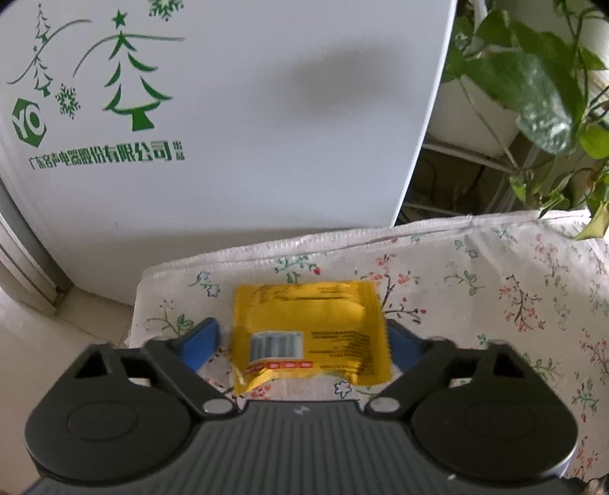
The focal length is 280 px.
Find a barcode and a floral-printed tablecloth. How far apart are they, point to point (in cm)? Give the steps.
Barcode: pixel (276, 347), depth ~ 13.0 cm
Floral-printed tablecloth: pixel (495, 289), depth ~ 17.4 cm
Difference across the image ~ 15.7 cm
Depth difference = 17.4 - 13.0 = 4.4 cm
Straight-line distance = sqrt(difference across the image**2 + depth difference**2) = sqrt(15.7**2 + 4.4**2) = 16.3 cm
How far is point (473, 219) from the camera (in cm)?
22.5
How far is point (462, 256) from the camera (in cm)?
19.5
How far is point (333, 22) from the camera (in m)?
0.10
